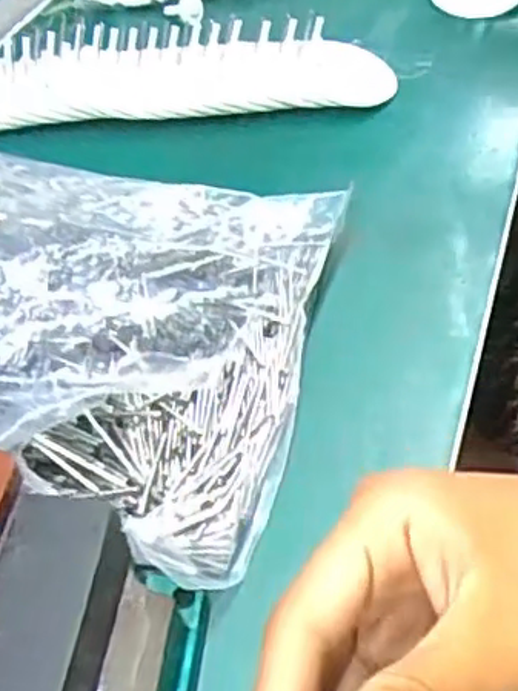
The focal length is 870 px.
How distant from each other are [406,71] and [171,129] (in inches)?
5.81

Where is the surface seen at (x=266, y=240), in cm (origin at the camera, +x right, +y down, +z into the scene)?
(0.3, -4.7, 38.6)

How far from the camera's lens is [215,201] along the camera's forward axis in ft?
1.32

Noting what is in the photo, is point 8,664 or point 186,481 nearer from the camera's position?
point 8,664

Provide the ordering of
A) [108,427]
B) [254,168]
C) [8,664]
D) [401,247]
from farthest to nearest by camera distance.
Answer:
[254,168] > [401,247] > [108,427] > [8,664]

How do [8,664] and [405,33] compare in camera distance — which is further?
[405,33]

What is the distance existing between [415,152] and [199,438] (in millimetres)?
212

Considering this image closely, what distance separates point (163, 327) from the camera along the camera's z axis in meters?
0.35

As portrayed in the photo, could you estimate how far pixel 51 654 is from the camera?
22.6 cm

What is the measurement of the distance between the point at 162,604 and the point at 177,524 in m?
0.04

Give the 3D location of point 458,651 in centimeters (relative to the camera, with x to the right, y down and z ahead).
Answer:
(4.7, 7.1, 20.6)

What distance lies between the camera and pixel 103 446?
32.3 centimetres

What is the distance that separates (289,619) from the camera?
211mm

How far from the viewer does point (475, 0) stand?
26.93 inches

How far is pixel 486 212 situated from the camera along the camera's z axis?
425 millimetres

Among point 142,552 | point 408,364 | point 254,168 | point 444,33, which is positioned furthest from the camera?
point 444,33

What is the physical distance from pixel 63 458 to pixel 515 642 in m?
0.17

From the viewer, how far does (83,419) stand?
32.6 centimetres

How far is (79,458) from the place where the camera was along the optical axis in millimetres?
318

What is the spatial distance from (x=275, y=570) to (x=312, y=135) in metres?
0.26

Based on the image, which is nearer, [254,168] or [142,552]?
[142,552]

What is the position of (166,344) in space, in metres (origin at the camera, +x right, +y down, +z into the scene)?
(-0.037, 0.000, 0.348)
